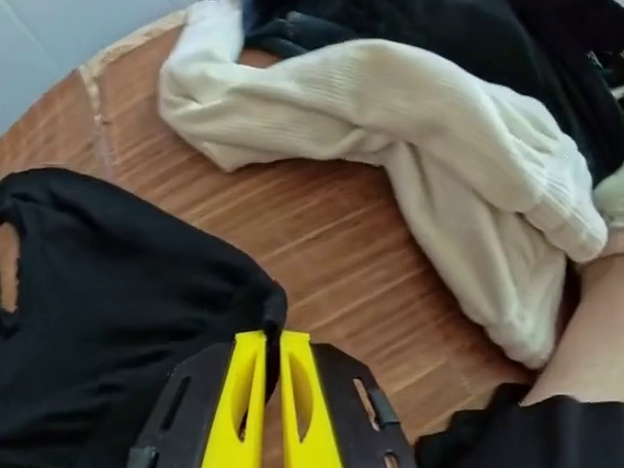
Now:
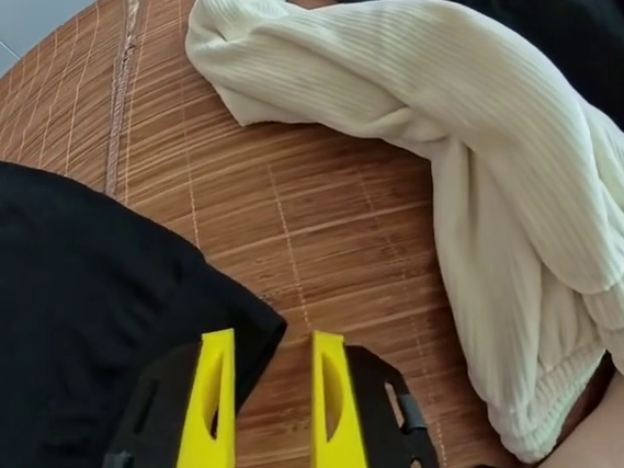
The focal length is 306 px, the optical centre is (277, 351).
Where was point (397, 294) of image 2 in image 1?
[388, 267]
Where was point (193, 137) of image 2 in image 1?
[187, 188]
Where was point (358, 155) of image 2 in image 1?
[329, 174]
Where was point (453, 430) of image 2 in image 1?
[467, 361]
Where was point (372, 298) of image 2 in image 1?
[370, 276]
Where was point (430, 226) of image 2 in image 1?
[398, 211]
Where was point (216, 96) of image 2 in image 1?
[199, 153]
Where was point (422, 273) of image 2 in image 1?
[403, 246]
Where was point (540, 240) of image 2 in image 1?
[480, 188]
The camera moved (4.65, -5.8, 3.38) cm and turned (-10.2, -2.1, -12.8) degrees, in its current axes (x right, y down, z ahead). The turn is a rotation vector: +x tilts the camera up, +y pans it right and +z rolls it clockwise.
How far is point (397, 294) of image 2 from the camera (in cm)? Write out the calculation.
In image 1: (388, 267)
Lens distortion: too large to triangulate
Depth ≈ 23.3 cm
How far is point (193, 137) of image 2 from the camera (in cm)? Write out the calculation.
In image 1: (187, 188)
Lens distortion: too large to triangulate
Depth ≈ 29.2 cm
